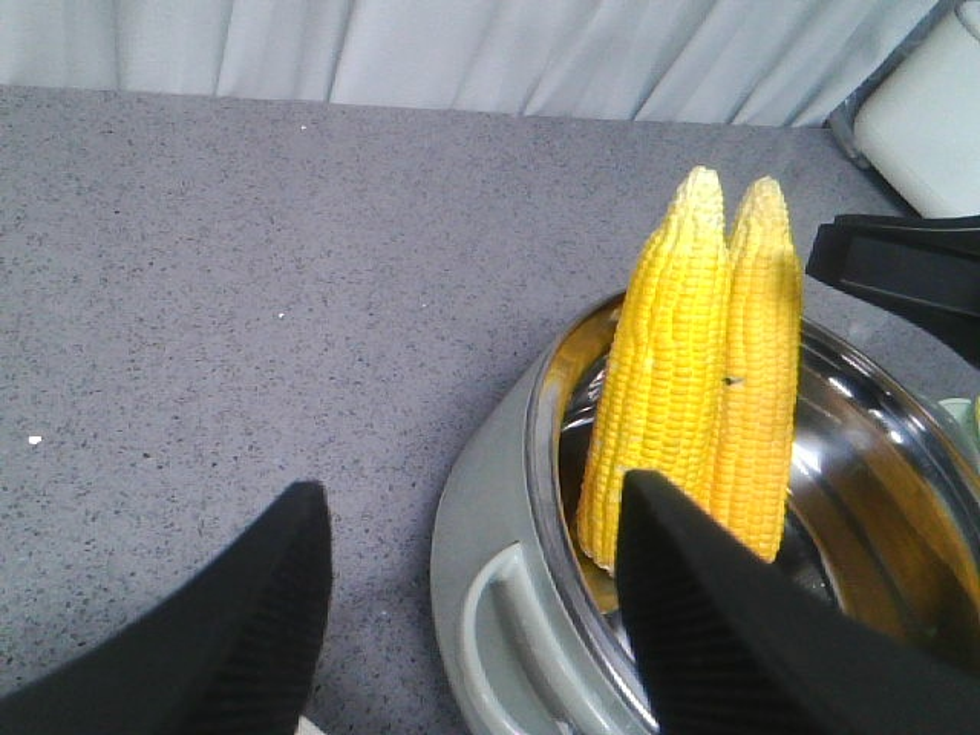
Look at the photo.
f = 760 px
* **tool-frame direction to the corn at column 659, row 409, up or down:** down
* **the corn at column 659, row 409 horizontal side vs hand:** right
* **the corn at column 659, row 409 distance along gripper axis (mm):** 179
